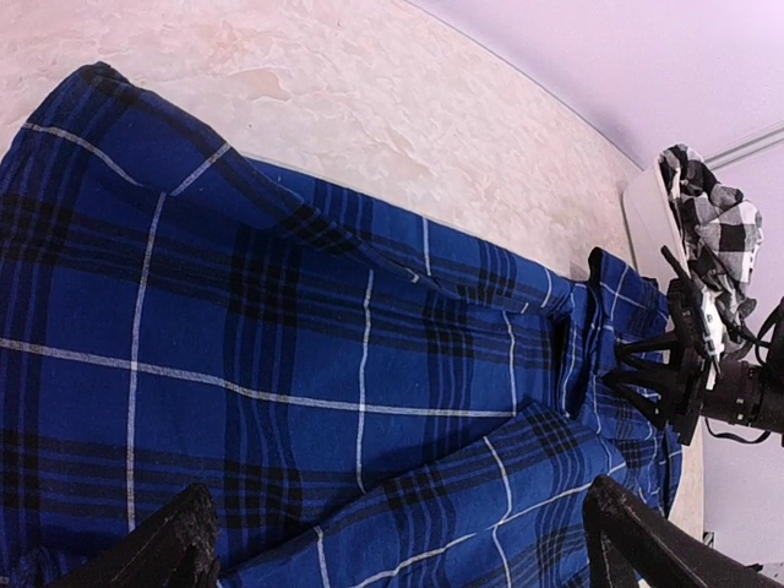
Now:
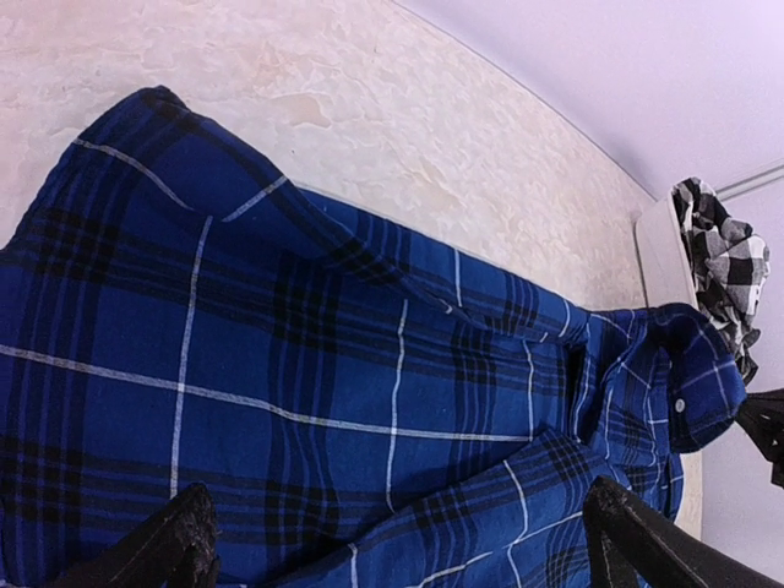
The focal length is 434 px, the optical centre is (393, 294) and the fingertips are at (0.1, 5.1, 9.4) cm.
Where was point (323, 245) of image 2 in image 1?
[273, 214]
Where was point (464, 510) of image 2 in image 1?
[441, 489]
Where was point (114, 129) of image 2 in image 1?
[59, 109]
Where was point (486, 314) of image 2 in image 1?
[459, 283]
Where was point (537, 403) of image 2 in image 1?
[519, 377]
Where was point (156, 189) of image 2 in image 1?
[106, 167]
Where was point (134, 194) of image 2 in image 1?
[86, 174]
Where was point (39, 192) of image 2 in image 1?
out of view
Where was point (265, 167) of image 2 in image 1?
[207, 136]
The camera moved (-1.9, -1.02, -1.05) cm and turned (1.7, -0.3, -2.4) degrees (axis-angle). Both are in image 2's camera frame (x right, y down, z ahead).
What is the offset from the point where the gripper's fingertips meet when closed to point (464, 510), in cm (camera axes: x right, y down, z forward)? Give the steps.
Same point in image 1: (441, 489)
Lens distortion: too large to triangulate
Estimated depth ≈ 23.2 cm
Right of the camera ≈ 4.2 cm
Down from the camera ≈ 12.7 cm
From the fingertips = (right, down, depth) − fingertips = (4.2, 12.7, 23.2) − (0.1, 5.1, 9.4) = (4.1, 7.6, 13.8) cm
Would closing now pinch that exact spot? no
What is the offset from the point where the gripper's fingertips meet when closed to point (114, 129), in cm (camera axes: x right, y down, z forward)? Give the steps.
Same point in image 1: (59, 109)
Lens distortion: too large to triangulate
Estimated depth ≈ 14.4 cm
Right of the camera ≈ -11.5 cm
Down from the camera ≈ -6.8 cm
From the fingertips = (right, down, depth) − fingertips = (-11.5, -6.8, 14.4) − (0.1, 5.1, 9.4) = (-11.6, -11.9, 5.0) cm
Would closing now pinch that exact spot? no
